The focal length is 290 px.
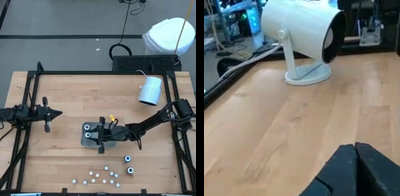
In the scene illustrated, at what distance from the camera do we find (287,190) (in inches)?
13.36

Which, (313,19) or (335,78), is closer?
(313,19)

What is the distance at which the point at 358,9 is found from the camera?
3.454ft

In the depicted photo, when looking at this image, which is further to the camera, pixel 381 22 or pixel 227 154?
pixel 381 22

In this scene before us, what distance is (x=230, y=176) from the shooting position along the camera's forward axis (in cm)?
38.3

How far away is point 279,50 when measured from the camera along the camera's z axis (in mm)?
795

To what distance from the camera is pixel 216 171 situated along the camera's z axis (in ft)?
1.309

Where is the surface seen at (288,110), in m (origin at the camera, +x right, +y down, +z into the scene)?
(-0.023, 0.022, 0.523)

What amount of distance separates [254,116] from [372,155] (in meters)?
0.447

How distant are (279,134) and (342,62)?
0.320m

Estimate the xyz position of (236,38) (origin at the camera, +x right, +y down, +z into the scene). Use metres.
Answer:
(-1.041, -0.953, 4.715)

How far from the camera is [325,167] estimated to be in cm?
8.3

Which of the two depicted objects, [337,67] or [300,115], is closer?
[300,115]

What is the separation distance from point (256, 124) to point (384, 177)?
0.434m

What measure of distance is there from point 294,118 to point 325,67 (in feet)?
0.653

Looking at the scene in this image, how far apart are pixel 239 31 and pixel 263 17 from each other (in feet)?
14.271

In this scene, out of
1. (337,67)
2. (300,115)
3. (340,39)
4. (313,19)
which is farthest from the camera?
(337,67)

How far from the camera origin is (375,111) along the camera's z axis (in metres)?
0.465

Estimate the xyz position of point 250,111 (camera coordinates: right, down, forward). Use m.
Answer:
(-0.095, 0.025, 0.548)

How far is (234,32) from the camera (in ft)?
15.399

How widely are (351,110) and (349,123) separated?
43 millimetres

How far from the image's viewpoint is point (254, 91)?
2.067 ft

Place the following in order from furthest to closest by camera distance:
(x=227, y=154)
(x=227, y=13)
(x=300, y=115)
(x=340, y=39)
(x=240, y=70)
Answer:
1. (x=227, y=13)
2. (x=240, y=70)
3. (x=340, y=39)
4. (x=300, y=115)
5. (x=227, y=154)
